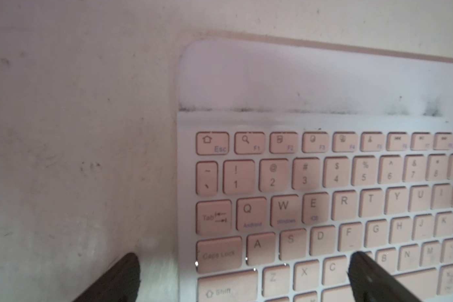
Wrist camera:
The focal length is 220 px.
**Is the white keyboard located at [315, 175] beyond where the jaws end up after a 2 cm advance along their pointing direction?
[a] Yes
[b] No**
a

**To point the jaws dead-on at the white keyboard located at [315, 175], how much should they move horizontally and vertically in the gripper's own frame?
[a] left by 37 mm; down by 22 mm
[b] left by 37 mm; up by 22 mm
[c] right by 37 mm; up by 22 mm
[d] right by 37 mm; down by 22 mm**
c

